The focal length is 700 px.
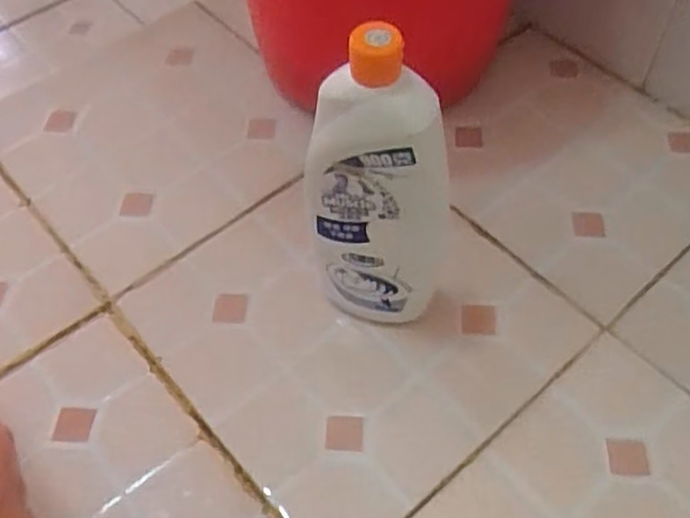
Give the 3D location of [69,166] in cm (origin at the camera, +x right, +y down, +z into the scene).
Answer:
(-27.8, -9.3, 71.0)

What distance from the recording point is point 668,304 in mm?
591

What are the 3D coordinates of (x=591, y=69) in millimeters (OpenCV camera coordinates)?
(268, -206, 763)

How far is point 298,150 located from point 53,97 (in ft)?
0.946

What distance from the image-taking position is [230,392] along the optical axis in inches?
22.08

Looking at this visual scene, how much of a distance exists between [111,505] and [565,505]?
32.9 centimetres

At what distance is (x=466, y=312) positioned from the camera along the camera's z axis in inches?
23.57

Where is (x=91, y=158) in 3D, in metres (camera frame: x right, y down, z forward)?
(-0.253, -0.100, 0.702)

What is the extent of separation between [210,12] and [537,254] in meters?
0.501

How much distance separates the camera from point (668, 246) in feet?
2.040

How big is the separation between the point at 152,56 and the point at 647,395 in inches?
24.63

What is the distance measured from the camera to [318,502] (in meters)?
0.513

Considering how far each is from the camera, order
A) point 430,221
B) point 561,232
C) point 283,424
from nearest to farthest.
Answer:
point 430,221 < point 283,424 < point 561,232

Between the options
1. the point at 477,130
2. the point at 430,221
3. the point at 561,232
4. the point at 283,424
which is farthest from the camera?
the point at 477,130

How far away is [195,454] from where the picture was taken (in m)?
0.536

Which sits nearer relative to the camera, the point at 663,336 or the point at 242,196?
the point at 663,336

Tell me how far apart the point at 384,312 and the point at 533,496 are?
18.0 cm

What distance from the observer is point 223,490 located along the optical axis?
520mm

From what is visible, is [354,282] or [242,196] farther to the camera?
[242,196]

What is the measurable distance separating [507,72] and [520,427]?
392 mm

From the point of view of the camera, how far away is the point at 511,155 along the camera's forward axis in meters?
0.691

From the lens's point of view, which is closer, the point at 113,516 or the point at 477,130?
the point at 113,516

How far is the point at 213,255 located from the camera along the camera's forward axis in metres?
0.634
